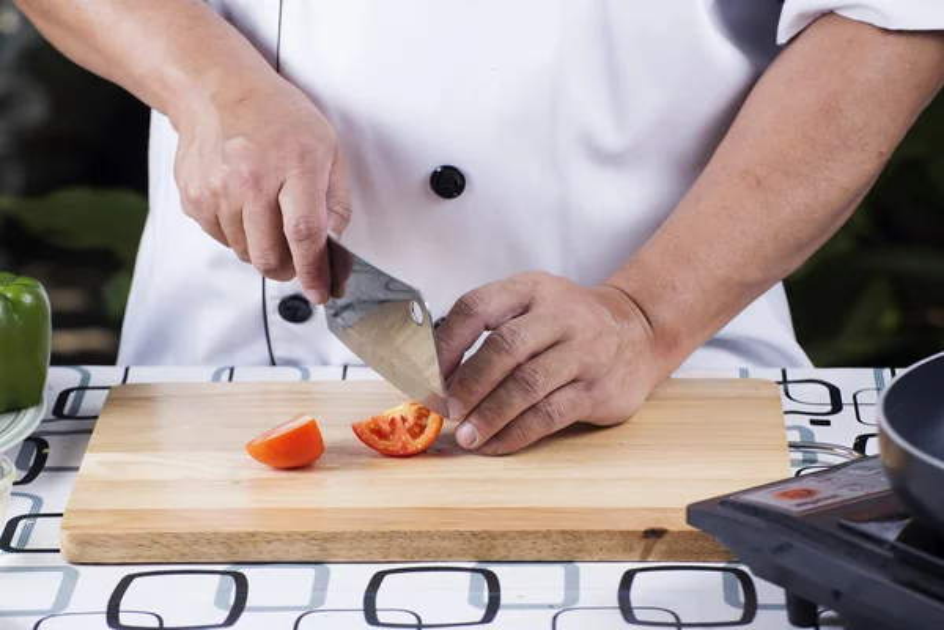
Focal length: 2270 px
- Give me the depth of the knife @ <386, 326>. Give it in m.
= 1.270
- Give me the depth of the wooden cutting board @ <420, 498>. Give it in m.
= 1.223
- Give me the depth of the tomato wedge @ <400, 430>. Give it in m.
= 1.282
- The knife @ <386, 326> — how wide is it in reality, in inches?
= 2.0
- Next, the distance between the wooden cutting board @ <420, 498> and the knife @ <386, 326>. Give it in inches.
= 4.2
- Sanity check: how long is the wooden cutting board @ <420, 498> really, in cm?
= 38.9
